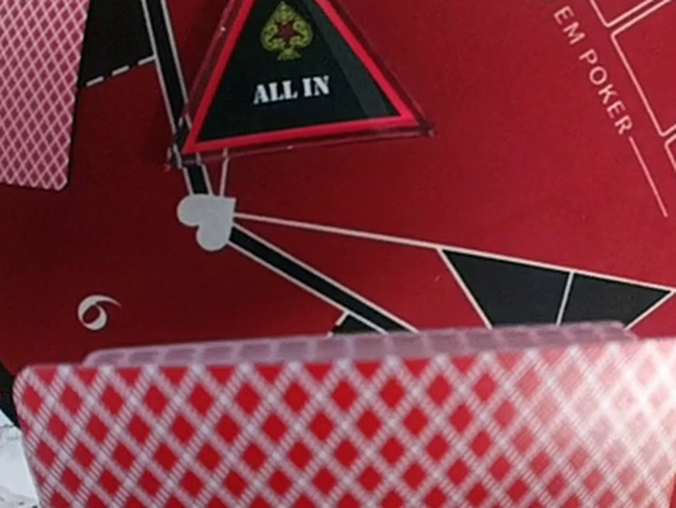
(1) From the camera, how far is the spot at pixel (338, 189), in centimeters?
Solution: 15.2 centimeters.
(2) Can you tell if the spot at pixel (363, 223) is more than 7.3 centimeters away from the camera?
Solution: Yep.
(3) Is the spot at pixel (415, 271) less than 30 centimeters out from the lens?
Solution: Yep.
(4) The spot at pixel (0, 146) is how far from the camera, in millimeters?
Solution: 142 millimeters.
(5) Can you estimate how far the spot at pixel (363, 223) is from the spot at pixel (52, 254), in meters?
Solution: 0.089 meters.
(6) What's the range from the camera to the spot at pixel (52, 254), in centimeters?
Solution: 15.1 centimeters.
